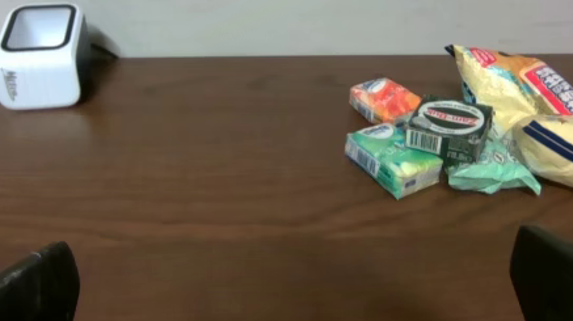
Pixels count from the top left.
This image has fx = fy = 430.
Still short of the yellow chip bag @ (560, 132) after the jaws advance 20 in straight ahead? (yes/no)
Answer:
No
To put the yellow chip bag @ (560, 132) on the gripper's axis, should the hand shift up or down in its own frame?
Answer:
Down
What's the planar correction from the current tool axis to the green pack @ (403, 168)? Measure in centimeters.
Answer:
Right 9.7 cm, down 11.4 cm
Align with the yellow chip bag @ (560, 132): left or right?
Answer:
Right
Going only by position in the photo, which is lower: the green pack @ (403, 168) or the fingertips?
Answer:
The fingertips
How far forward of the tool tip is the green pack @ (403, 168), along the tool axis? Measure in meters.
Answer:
About 0.235 m
